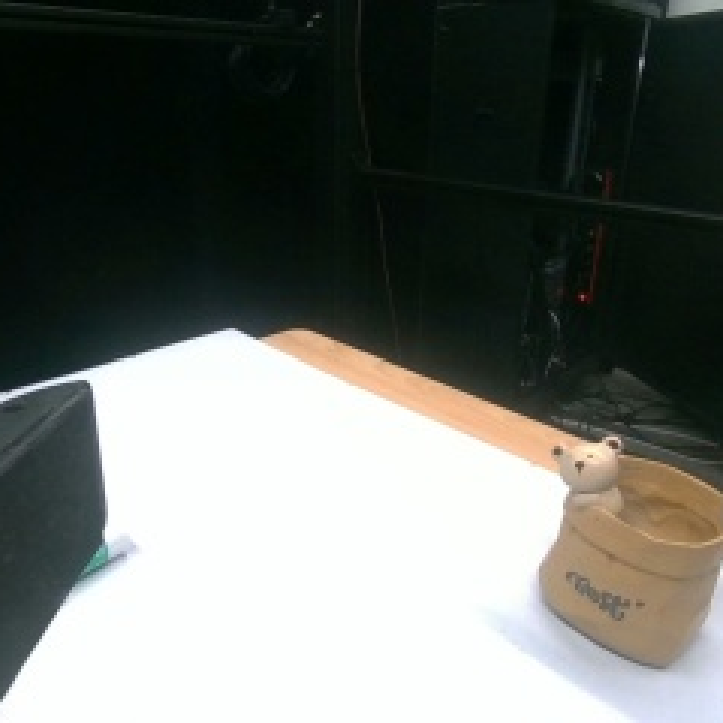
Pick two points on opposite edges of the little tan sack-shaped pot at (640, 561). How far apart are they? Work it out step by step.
Physical size ≈ 9.8 cm
Opposite edges: (580, 631), (664, 464)
Apparent size = √((664 - 580)² + (631 - 464)²) = 187 px
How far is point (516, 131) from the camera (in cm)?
149.2
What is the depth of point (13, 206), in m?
1.13
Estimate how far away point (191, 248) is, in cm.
138.7
